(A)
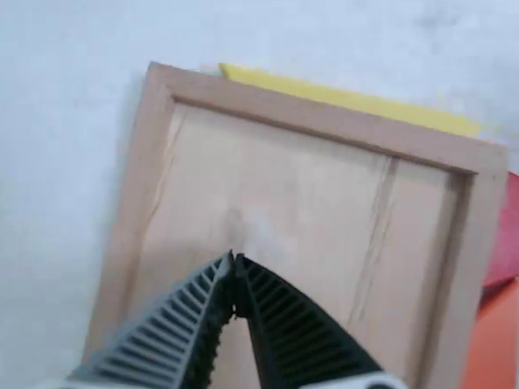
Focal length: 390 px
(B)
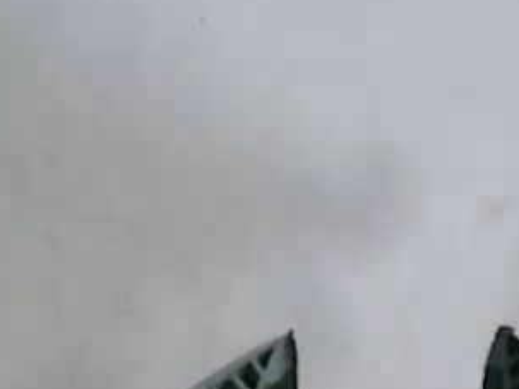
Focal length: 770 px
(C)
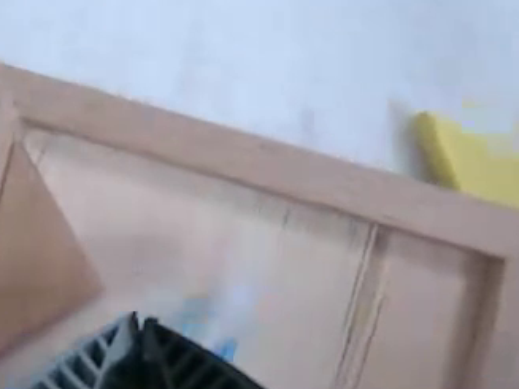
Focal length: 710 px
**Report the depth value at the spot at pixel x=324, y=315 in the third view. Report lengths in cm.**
16.0

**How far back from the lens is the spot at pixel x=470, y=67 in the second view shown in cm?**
17.1

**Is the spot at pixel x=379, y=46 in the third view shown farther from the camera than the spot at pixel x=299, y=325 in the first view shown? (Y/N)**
Y.

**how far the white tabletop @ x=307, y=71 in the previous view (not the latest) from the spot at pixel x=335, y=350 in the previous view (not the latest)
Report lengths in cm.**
6.1

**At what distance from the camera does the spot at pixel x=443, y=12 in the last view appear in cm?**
17.0

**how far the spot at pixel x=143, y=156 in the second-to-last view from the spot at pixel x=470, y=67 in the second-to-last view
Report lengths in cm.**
7.5

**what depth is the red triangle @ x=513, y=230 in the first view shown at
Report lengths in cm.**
15.1

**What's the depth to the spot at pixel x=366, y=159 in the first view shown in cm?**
15.5

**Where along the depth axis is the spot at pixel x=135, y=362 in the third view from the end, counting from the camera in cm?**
8.4

